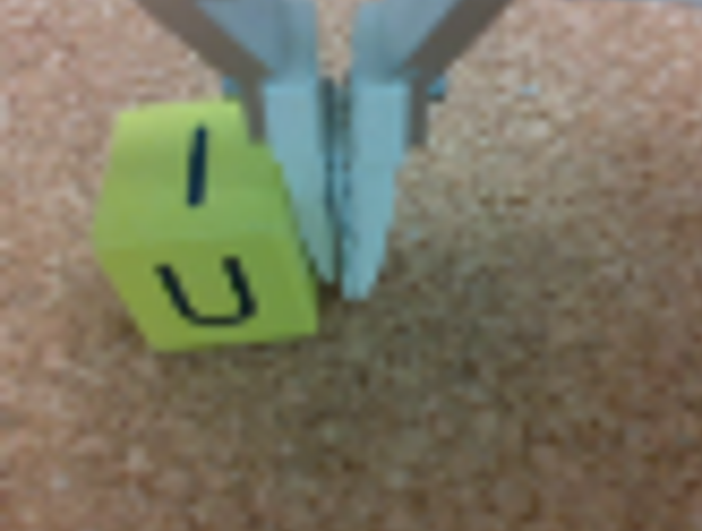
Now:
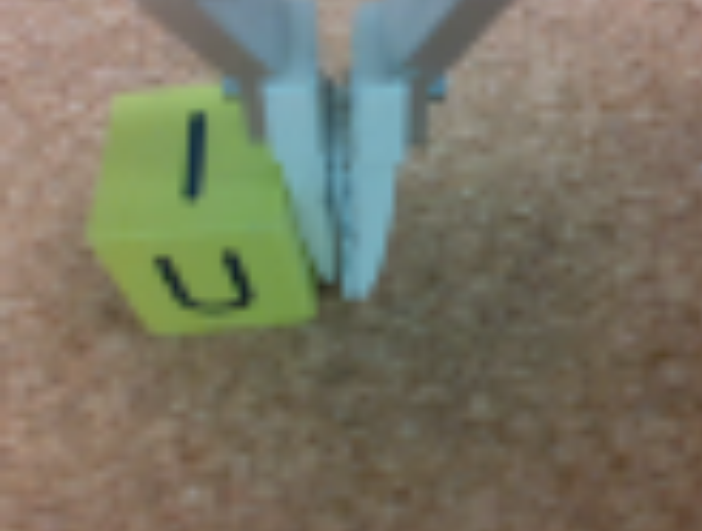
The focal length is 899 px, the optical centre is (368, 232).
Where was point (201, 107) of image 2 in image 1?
moved
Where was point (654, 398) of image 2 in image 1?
[306, 454]
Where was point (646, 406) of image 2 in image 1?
[296, 463]
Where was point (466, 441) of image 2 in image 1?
[115, 491]
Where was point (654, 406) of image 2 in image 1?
[304, 463]
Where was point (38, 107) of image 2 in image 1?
out of view
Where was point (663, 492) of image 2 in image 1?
out of view
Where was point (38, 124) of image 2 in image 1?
out of view
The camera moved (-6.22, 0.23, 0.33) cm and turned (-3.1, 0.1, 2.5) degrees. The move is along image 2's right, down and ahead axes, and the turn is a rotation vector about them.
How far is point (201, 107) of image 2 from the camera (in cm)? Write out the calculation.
Match in image 1: it moved, so can't triangulate
Depth by eye ≈ 18.2 cm
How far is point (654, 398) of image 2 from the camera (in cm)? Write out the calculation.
Match in image 1: (306, 454)
Lens distortion: small
Corrected for the turn = (306, 454) rotated by (3.1, -0.1, -2.5) degrees = (314, 406)
Disparity in x = 314 - 654 = -340 px
Pixels from centre = 314 - 368 = -54 px
Depth = (focal length · move right - pixels from centre · move ahead) / disparity = (899 · (-6.22) - (-54) · 0.33) / (-340) = (-5591.78 - (-17.82)) / (-340) = -5573.96 / (-340) = 16.4 cm
